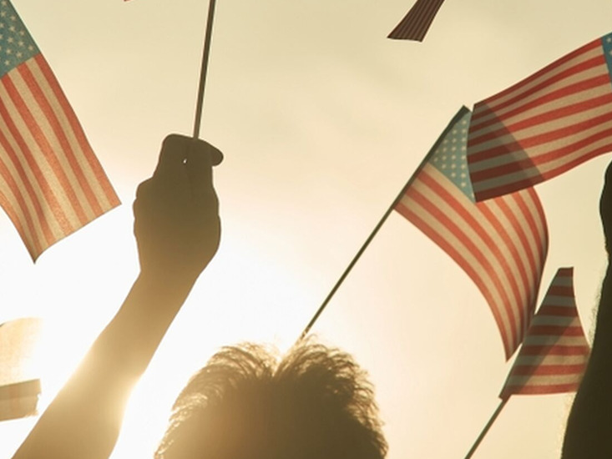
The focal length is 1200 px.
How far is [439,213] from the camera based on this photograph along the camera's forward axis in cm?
798

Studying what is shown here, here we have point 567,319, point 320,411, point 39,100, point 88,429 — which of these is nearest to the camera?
point 88,429

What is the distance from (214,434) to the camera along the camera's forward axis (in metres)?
2.63

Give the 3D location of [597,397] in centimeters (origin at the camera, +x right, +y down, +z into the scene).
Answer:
(41, 24, 167)

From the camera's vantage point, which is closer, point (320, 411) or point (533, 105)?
point (320, 411)

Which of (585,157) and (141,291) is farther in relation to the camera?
(585,157)

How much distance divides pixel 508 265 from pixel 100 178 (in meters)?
3.14

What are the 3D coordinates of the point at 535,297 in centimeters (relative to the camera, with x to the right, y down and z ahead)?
(160, 48, 831)

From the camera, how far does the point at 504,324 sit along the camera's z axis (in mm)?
8124

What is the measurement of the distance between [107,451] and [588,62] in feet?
17.8

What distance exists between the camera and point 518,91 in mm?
7224

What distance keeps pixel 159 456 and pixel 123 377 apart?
1.83 feet

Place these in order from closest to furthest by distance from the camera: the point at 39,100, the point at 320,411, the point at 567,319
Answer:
the point at 320,411 < the point at 39,100 < the point at 567,319

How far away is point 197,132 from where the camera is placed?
4294mm

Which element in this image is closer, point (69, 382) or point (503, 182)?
point (69, 382)

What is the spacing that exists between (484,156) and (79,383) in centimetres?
506

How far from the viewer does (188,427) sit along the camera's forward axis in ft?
8.70

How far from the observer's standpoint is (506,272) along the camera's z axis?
26.6 feet

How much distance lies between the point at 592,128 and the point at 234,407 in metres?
4.81

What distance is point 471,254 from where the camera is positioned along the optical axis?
799cm

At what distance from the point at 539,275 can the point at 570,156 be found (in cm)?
142

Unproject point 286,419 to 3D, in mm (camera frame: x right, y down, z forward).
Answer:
(-42, 421, 2669)

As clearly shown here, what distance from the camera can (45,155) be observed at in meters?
6.12
